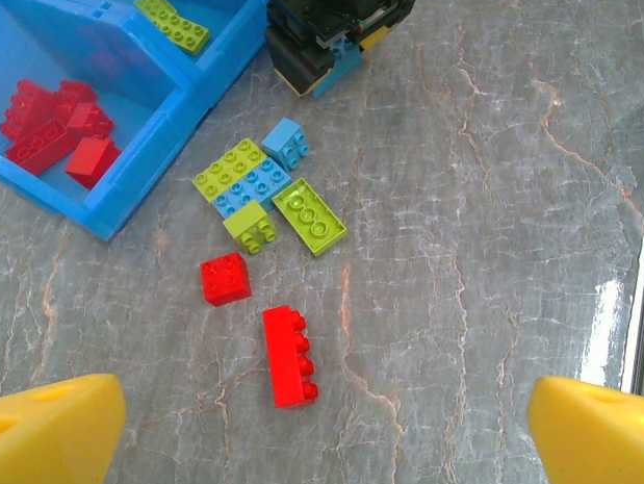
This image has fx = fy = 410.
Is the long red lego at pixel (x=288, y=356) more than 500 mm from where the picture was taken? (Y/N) N
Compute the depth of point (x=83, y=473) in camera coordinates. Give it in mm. 80 mm
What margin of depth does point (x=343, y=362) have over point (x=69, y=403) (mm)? 212 mm
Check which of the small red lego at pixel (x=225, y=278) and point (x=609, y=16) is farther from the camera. Point (x=609, y=16)
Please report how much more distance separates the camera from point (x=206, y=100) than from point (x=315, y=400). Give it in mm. 100 mm
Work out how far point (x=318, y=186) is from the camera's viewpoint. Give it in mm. 352 mm
